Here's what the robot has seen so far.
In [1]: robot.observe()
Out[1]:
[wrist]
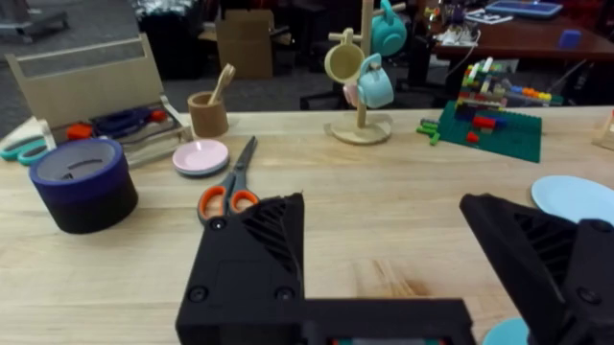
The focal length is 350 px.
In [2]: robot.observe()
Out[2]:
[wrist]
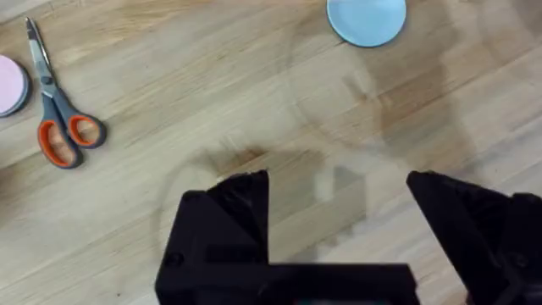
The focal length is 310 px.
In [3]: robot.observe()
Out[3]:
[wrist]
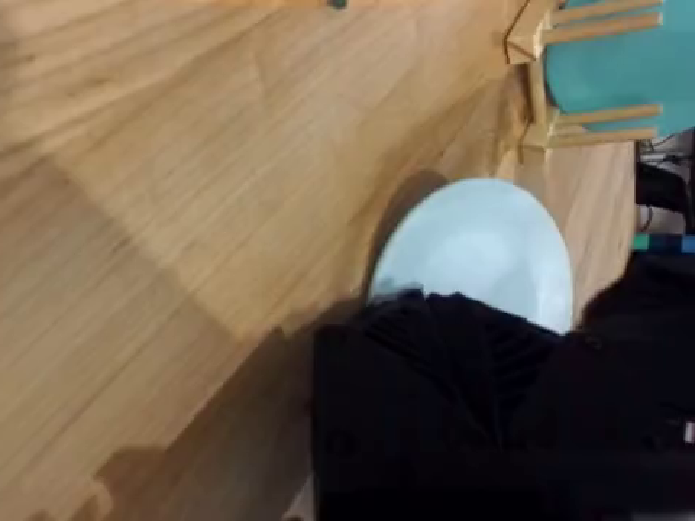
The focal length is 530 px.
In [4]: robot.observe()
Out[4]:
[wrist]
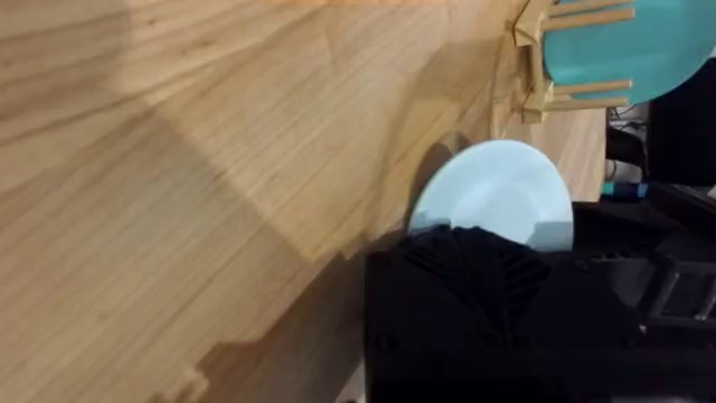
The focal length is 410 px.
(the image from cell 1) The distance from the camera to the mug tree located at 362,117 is fifty-eight centimetres.
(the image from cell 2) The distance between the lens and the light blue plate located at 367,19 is forty-four centimetres.
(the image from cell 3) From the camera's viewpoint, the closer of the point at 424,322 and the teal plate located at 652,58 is the point at 424,322.
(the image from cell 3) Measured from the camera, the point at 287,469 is seventeen centimetres away.
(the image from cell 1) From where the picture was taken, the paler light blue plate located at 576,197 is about forty-five centimetres away.
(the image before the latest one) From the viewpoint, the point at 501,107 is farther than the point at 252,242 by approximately seventeen centimetres.
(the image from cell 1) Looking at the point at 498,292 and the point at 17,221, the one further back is the point at 17,221.
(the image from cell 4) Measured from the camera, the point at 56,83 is eight centimetres away.
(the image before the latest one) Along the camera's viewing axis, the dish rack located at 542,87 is thirty-four centimetres out.
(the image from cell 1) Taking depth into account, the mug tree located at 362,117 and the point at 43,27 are four hundred seventy-eight centimetres apart.
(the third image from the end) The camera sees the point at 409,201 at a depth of forty-three centimetres.
